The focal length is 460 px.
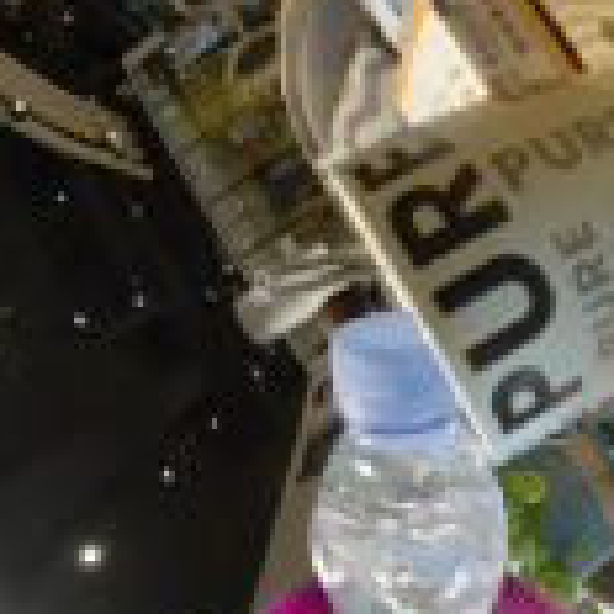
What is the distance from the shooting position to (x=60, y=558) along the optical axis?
209.6 centimetres

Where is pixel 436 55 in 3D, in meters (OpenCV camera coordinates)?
(0.055, -0.128, 0.199)

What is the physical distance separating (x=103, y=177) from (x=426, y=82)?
5.394m

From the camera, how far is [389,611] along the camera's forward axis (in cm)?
8.8

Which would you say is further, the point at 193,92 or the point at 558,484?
the point at 193,92

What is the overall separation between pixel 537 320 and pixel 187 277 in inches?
231.81

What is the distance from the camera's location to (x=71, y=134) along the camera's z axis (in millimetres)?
4239

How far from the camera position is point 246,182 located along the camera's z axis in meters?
6.084

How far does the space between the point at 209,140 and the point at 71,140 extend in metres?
2.255

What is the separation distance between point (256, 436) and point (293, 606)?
16.969ft

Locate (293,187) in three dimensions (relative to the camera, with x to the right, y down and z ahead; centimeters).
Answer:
(-22.5, -157.2, 599.2)

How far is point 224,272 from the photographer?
234.56 inches

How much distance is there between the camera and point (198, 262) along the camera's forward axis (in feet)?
19.259

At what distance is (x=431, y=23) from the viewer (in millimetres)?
182

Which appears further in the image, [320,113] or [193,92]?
[193,92]

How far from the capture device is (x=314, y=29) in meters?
0.969

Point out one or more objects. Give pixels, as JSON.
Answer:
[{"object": "clear plastic water bottle", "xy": [410, 558]}]

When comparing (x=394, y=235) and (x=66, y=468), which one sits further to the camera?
(x=66, y=468)
